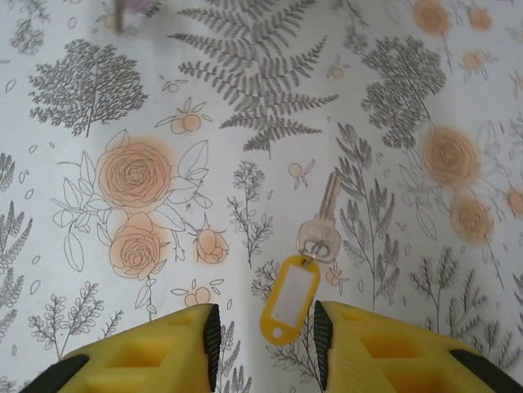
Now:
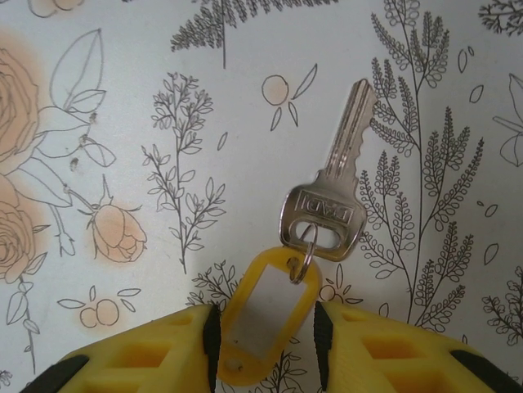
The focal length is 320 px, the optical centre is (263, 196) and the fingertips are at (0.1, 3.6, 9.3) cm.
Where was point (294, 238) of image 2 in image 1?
[305, 250]
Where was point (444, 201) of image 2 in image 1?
[381, 223]
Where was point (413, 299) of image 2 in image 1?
[375, 276]
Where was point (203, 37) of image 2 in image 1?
[259, 145]
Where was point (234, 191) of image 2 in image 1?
[277, 221]
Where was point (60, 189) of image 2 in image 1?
[178, 221]
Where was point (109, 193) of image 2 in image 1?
[208, 223]
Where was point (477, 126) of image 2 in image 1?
[390, 187]
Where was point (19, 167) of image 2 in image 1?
[155, 209]
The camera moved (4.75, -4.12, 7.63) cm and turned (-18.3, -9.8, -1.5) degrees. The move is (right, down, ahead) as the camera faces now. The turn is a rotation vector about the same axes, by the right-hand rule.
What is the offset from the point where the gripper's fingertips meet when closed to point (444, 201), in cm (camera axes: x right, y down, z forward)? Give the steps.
Same point in image 1: (381, 223)
Lens distortion: small
Corrected for the turn = (381, 223) rotated by (18.3, 9.8, 1.5) degrees = (453, 121)
Disparity in y = 121 - 201 = -80 px
Pixels from centre = 121 - 196 = -75 px
Depth = (focal length × move down - pixels from centre × move ahead) / disparity = (320 × (-4.12) - (-75) × 7.63) / (-80) = (-1318.4 - (-572.25)) / (-80) = -746.15 / (-80) = 9.3 cm
Right of the camera = (x - centre x) × depth / focal length = (444 - 263) × 9.3 / 320 = 5.3 cm
Down from the camera = (y - centre y) × depth / focal length = (201 - 196) × 9.3 / 320 = 0.1 cm
From the fingertips = (right, down, depth) - fingertips = (5.3, 0.1, 9.3) - (0.1, 3.6, 9.3) = (5.2, -3.5, 0.0) cm
Would closing now pinch that exact spot? no
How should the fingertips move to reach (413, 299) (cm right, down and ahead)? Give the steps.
Same point in image 1: (375, 276)
Lens distortion: small
Corrected for the turn = (375, 276) rotated by (18.3, 9.8, 1.5) degrees = (436, 178)
Disparity in y = 178 - 299 = -121 px
Pixels from centre = 178 - 196 = -18 px
Depth = (focal length × move down - pixels from centre × move ahead) / disparity = (320 × (-4.12) - (-18) × 7.63) / (-121) = (-1318.4 - (-137.34)) / (-121) = -1181.06 / (-121) = 9.8 cm
Right of the camera = (x - centre x) × depth / focal length = (413 - 263) × 9.8 / 320 = 4.6 cm
Down from the camera = (y - centre y) × depth / focal length = (299 - 196) × 9.8 / 320 = 3.2 cm
From the fingertips = (right, down, depth) - fingertips = (4.6, 3.2, 9.8) - (0.1, 3.6, 9.3) = (4.5, -0.4, 0.5) cm
Would closing now pinch that exact spot? maybe
